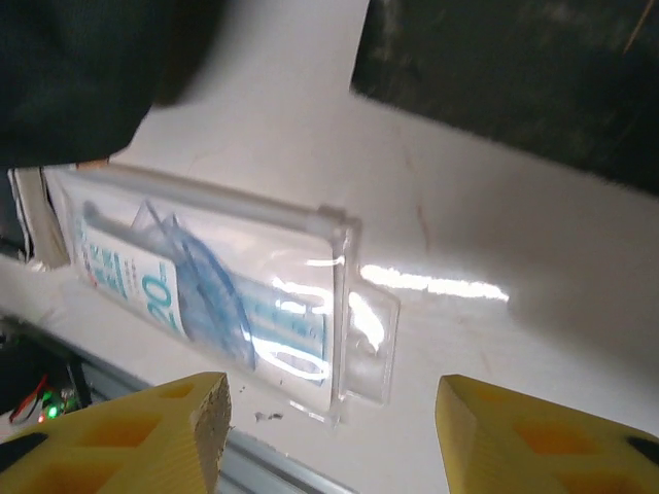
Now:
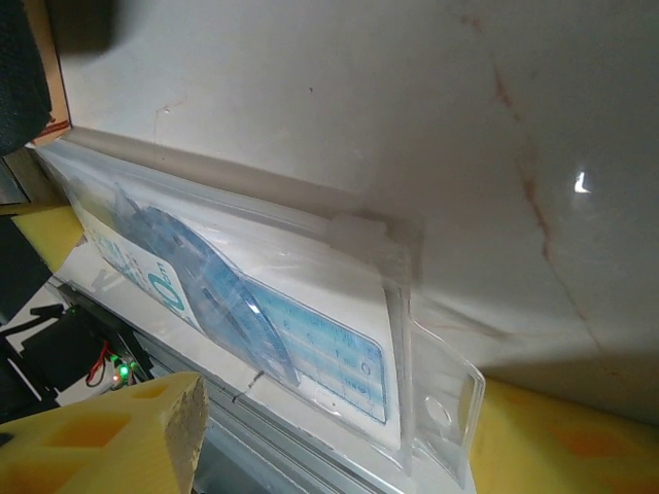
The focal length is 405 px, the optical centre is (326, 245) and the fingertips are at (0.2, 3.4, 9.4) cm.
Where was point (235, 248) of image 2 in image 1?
[229, 246]
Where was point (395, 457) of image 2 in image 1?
[325, 416]
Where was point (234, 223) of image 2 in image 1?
[235, 223]
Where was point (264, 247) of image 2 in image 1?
[253, 241]
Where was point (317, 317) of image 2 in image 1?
[283, 293]
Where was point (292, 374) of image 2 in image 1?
[252, 358]
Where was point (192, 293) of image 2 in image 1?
[183, 288]
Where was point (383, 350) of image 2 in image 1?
[327, 313]
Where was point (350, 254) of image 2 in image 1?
[315, 238]
